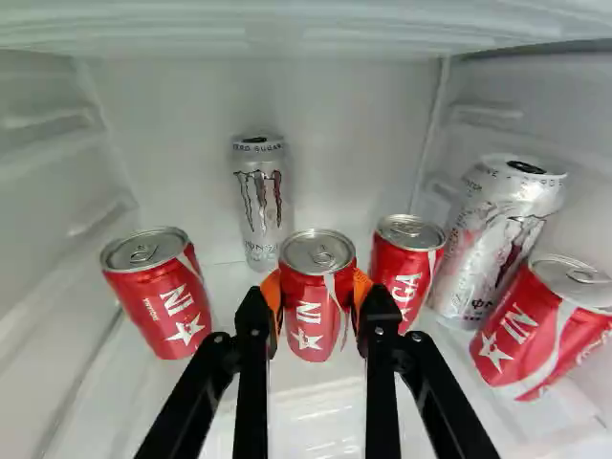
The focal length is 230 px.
Input: Of the two, pixel (x=168, y=200) and pixel (x=202, y=435), which one is farther back?
Output: pixel (x=168, y=200)
Input: distance camera pixel (x=274, y=239)
Output: 26.3 centimeters
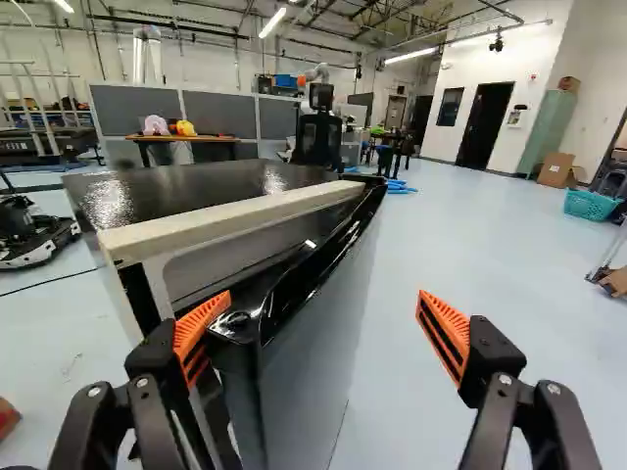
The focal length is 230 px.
Input: Of the two, pixel (x=116, y=24) and pixel (x=366, y=349), which one is farther back?
Output: pixel (x=116, y=24)
Input: distance camera pixel (x=388, y=244)
Output: 201.4 centimeters
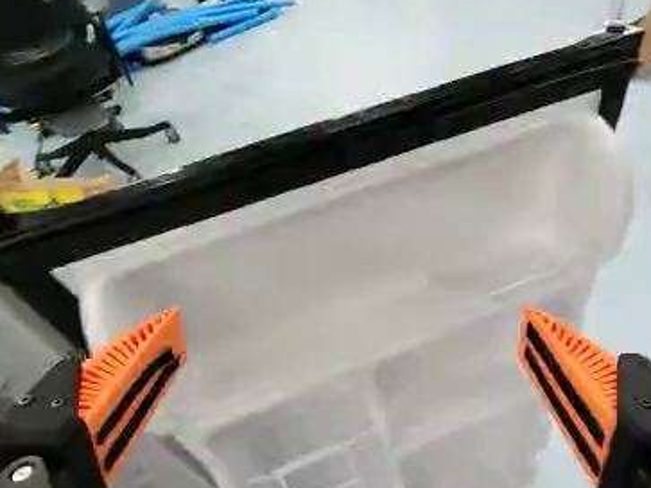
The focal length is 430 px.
Input: Of the two, pixel (x=189, y=72) and pixel (x=178, y=413), which one is farther back?
Output: pixel (x=189, y=72)
Input: distance camera pixel (x=607, y=460)
Output: 11.7 centimeters
